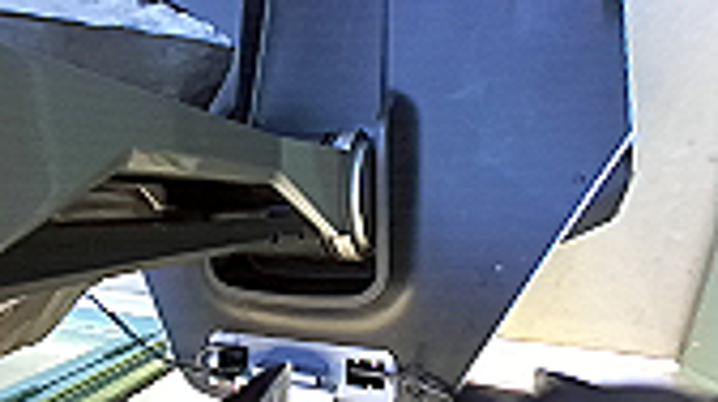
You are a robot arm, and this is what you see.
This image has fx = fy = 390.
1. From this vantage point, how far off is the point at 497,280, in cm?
~36.1 centimeters.
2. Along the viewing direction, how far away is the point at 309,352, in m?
~0.395 meters.
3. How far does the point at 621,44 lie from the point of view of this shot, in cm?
~35.8 centimeters.
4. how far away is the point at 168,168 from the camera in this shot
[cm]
~17.0 centimeters.
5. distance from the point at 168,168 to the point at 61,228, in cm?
~4.5 centimeters.
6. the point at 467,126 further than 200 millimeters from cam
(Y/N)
Y.
